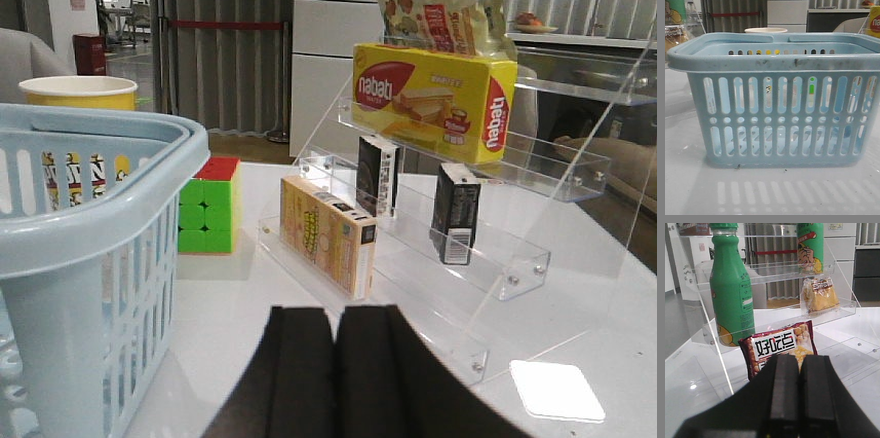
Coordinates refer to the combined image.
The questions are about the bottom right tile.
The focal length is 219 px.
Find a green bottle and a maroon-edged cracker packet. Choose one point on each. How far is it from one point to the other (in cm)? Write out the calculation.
Green bottle: pixel (731, 290), depth ≈ 35.0 cm
Maroon-edged cracker packet: pixel (780, 349), depth ≈ 37.1 cm
Difference in the image plane ≈ 12.3 cm
Depth difference = 37.1 − 35.0 = 2.1 cm
Distance = √(difference in the image plane² + depth difference²) = √(12.3² + 2.1²) = 12.5 cm
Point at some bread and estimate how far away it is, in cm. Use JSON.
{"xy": [820, 295], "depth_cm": 49.6}
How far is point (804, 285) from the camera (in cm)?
51.4
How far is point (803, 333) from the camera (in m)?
0.402
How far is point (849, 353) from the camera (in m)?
0.563
